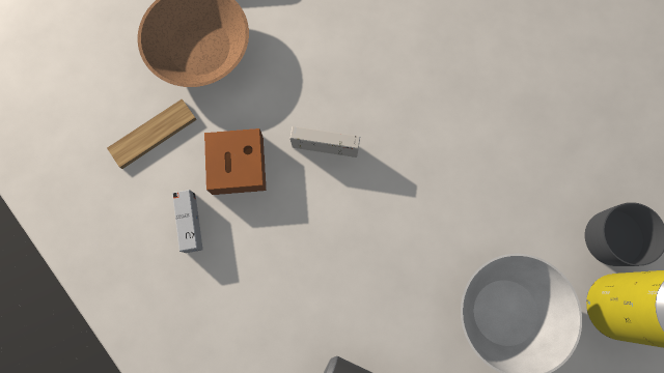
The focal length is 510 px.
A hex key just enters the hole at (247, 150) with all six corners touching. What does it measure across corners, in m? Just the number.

0.01

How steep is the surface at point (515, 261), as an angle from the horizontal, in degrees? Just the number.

67

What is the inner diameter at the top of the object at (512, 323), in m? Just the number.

0.11

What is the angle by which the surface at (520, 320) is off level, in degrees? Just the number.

0

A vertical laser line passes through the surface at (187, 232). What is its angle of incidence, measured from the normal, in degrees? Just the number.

0

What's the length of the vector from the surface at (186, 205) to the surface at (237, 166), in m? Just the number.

0.06

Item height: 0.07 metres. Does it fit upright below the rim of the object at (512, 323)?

no

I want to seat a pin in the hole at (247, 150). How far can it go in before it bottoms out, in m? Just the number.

0.01

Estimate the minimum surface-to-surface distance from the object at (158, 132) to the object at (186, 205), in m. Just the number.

0.06

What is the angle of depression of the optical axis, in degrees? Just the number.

78

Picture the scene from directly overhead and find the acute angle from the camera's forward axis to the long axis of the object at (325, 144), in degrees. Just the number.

82

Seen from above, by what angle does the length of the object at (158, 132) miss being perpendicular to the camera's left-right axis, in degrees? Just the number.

53

